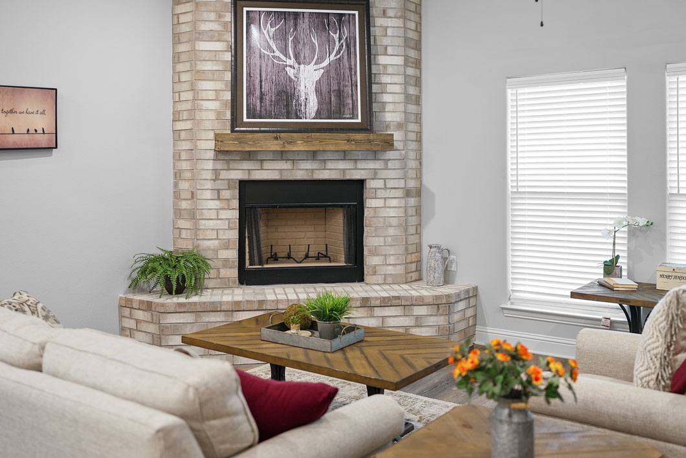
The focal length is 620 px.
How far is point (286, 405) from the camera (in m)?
1.826
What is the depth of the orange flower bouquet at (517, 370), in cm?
160.1
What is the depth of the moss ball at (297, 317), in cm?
316.2
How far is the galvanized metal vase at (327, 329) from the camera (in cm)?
298.2
